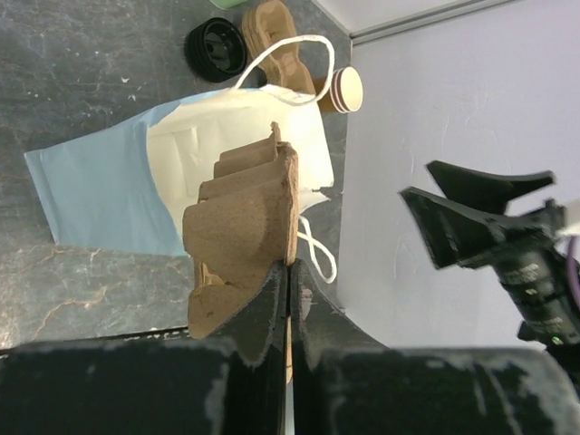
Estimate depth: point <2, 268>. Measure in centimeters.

The camera is 43.1cm from point <2, 268>.

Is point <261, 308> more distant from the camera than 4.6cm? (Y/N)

Y

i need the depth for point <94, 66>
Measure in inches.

Its depth is about 20.0in.

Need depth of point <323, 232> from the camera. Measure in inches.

About 37.4in from the camera.

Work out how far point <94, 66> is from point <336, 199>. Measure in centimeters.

About 62.9cm, straight-line.

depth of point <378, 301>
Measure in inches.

That's 37.9in.

